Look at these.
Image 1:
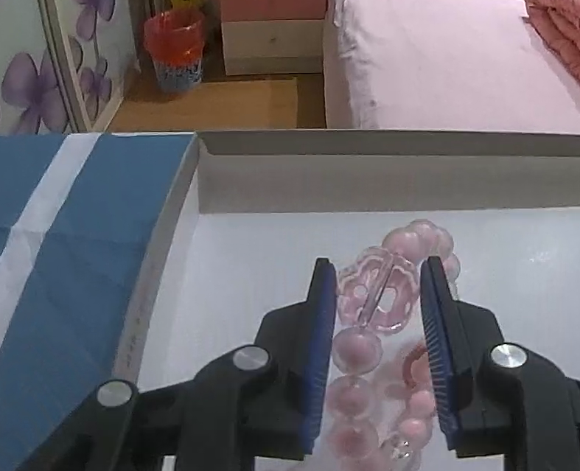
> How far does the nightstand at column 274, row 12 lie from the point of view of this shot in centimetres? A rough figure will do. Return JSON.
{"answer_cm": 163}
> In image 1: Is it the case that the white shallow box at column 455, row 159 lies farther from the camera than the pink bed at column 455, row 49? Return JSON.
{"answer": false}
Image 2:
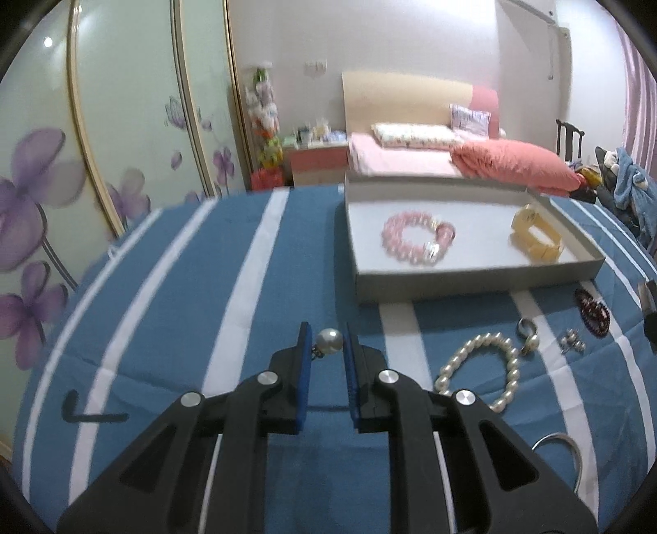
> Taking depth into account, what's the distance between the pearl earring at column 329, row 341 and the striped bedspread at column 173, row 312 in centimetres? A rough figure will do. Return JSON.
{"answer_cm": 18}
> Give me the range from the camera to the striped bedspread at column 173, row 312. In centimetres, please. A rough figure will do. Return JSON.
{"answer_cm": 21}
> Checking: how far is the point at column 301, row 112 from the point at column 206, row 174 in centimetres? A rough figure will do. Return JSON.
{"answer_cm": 104}
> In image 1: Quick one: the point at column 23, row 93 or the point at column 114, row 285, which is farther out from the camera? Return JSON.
{"answer": "point at column 23, row 93"}
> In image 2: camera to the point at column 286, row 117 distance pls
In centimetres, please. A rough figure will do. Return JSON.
{"answer_cm": 185}
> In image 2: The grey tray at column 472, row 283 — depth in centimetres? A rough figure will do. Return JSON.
{"answer_cm": 19}
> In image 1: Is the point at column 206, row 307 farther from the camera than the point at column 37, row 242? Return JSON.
{"answer": false}
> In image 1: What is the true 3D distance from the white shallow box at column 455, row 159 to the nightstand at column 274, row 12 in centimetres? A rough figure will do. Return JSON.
{"answer_cm": 164}
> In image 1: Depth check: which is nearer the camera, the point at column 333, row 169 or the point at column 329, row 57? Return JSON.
{"answer": "point at column 333, row 169"}
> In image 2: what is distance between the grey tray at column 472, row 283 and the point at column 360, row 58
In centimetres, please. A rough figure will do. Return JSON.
{"answer_cm": 219}
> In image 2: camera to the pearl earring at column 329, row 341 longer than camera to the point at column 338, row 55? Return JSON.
{"answer": false}
